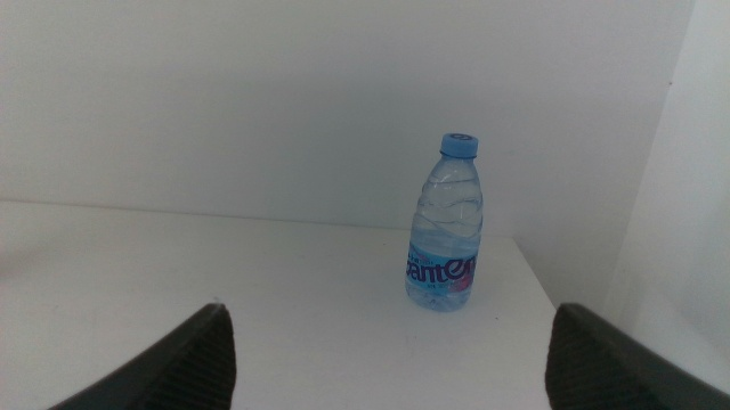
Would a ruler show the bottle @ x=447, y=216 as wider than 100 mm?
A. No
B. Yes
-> A
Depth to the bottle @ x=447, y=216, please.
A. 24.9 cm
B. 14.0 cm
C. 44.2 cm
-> C
